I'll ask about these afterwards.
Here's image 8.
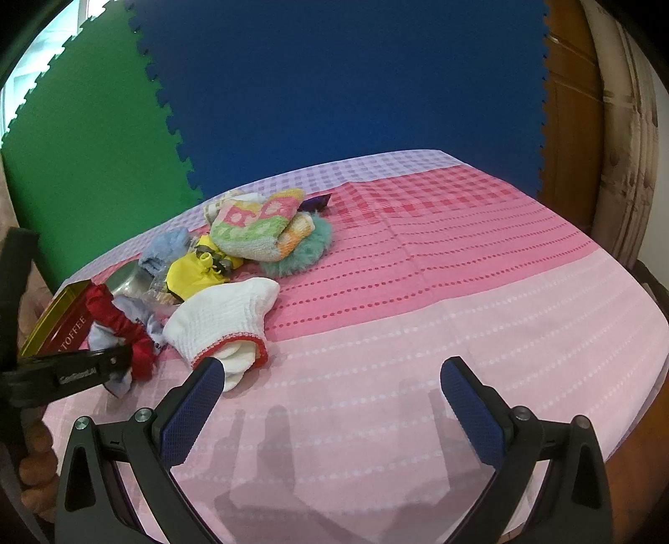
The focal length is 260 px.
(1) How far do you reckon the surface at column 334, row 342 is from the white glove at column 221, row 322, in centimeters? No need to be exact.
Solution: 8 cm
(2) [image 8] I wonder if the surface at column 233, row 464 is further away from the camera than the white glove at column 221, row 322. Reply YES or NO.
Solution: NO
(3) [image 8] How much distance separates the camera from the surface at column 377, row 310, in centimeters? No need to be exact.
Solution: 17 cm
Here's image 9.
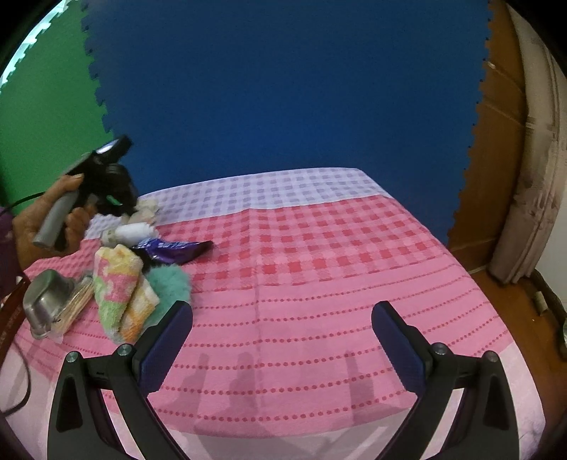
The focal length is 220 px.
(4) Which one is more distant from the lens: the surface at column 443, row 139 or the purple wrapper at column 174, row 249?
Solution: the surface at column 443, row 139
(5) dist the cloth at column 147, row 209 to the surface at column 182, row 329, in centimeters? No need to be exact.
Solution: 34 cm
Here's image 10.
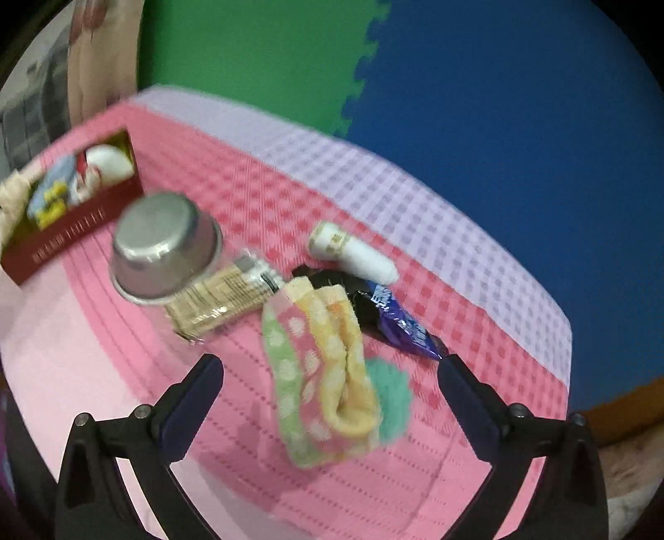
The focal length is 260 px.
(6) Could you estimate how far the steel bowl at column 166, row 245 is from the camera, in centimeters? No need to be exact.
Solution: 18 cm
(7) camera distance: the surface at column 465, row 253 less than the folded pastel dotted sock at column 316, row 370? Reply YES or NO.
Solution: NO
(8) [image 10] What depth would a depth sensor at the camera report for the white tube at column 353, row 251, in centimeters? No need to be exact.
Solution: 21 cm
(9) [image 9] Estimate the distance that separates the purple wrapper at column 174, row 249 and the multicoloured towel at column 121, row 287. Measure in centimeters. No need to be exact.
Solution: 10 cm
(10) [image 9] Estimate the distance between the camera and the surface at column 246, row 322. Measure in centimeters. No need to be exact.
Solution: 17 cm
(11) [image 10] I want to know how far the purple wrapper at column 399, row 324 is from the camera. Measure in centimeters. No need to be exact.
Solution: 21 cm
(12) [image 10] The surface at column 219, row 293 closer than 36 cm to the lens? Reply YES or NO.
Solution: YES
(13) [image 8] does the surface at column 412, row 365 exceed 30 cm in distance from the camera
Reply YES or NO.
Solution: NO
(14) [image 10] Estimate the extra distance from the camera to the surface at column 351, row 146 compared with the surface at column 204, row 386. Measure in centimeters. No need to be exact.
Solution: 31 cm
